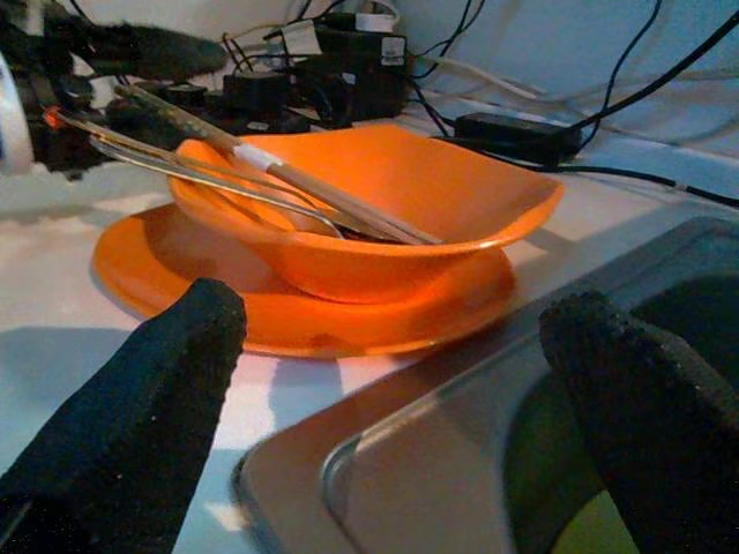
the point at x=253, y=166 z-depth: 10.3 in
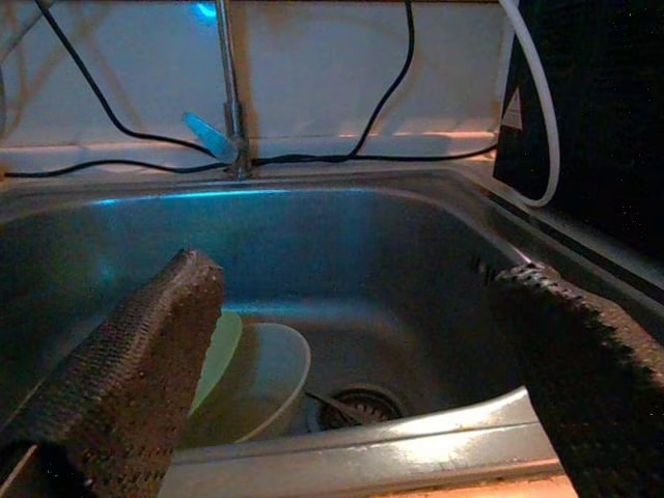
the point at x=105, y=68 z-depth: 19.1 in
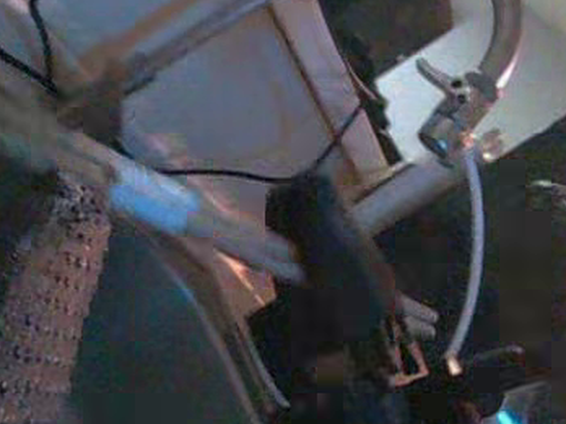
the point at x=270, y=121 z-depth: 27.0 in
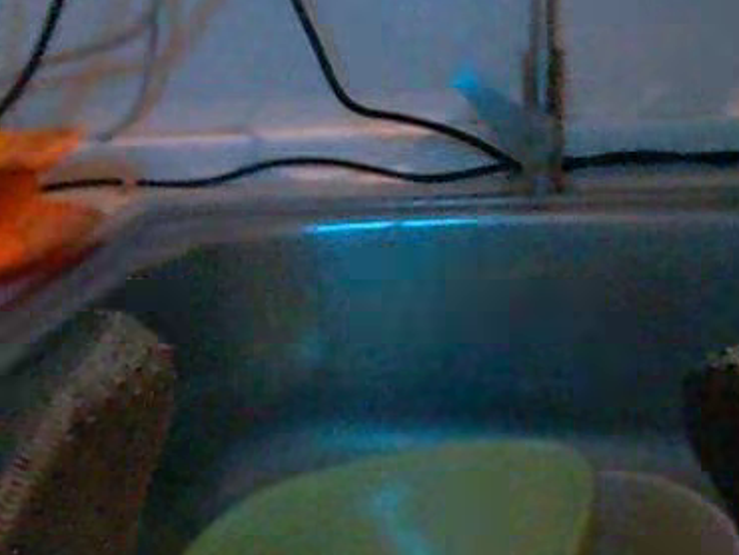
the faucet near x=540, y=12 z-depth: 19.2 in
